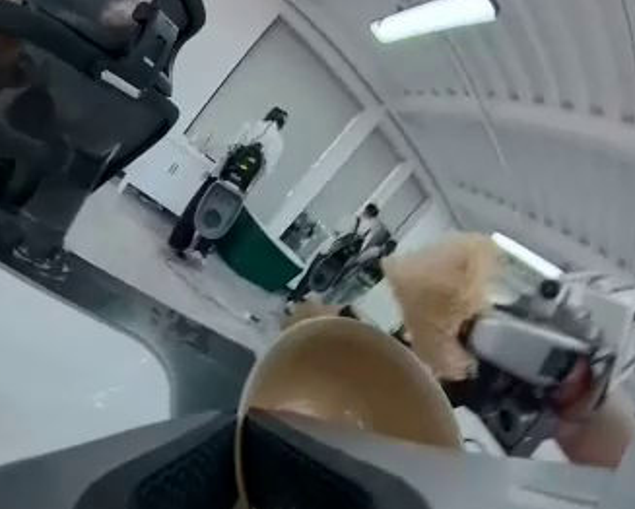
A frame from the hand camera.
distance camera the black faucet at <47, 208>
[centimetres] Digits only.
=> 17.2
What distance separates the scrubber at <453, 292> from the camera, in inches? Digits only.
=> 5.9
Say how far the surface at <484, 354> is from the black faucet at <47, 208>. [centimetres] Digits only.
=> 32.5
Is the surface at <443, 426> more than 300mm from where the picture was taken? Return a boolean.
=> False
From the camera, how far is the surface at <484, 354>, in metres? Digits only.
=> 0.157
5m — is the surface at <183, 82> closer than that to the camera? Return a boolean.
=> True
